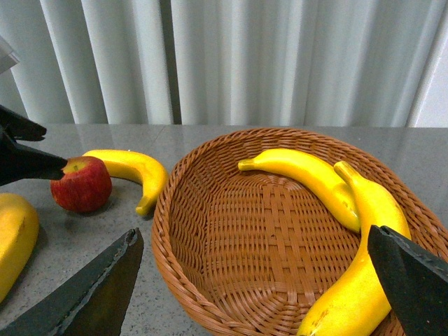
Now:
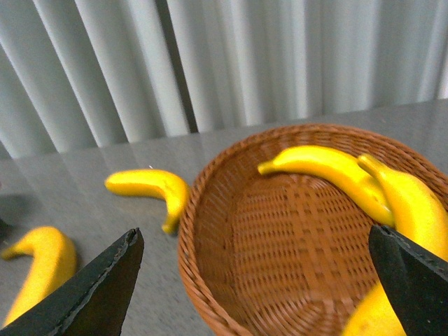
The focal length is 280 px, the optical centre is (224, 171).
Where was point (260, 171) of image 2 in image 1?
[240, 167]
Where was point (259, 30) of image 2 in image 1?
[255, 34]
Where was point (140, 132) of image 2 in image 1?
[122, 116]
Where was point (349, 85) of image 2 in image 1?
[332, 102]
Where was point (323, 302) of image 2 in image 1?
[287, 293]
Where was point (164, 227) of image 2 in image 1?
[137, 208]
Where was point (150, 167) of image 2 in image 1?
[128, 150]
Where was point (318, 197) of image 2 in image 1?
[292, 198]
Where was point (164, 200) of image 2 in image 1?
[139, 183]
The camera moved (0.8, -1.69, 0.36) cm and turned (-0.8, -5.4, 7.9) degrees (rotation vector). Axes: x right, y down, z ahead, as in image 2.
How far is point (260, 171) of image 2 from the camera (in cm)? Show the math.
Same point in image 1: (240, 167)
Lens distortion: small
Corrected for the turn = (240, 167) rotated by (0.8, 5.4, -7.9) degrees = (266, 159)
Disparity in y = 159 - 171 = -12 px
Pixels from centre = 159 - 171 = -12 px
Depth = (focal length * move down - pixels from centre * move ahead) / disparity = (280 * (-1.69) - (-12) * 0.36) / (-12) = (-473.2 - (-4.32)) / (-12) = -468.88 / (-12) = 39.1 cm
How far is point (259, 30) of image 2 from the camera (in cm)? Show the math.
Same point in image 1: (255, 34)
Lens distortion: small
Corrected for the turn = (255, 34) rotated by (0.8, 5.4, -7.9) degrees = (262, 23)
Disparity in y = 23 - 30 = -7 px, too small to triangulate
Depth ≈ 54.6 cm
